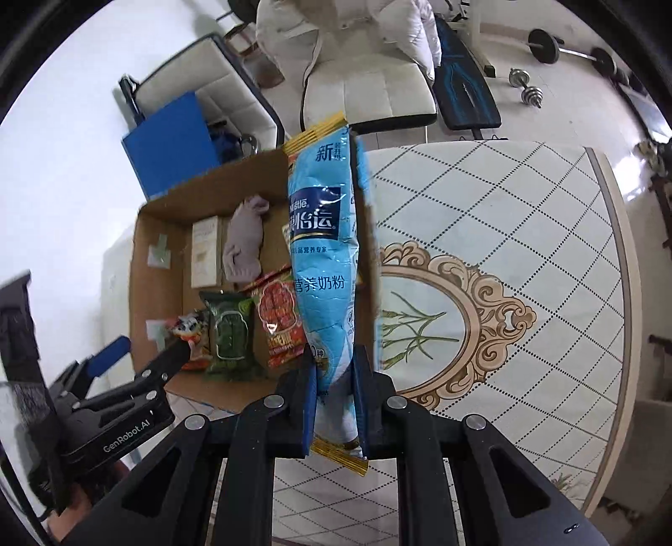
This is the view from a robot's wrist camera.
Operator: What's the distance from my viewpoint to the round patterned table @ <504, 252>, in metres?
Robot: That's 0.260 m.
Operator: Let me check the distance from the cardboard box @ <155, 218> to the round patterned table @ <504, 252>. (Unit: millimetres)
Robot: approx 495 mm
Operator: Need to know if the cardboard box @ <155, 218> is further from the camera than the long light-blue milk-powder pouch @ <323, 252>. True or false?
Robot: True.
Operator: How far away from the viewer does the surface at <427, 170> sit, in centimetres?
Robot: It's 29.4 cm away.
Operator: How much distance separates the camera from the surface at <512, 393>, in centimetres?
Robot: Looks like 24.0 cm.
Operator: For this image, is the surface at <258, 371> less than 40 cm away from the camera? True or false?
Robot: True.
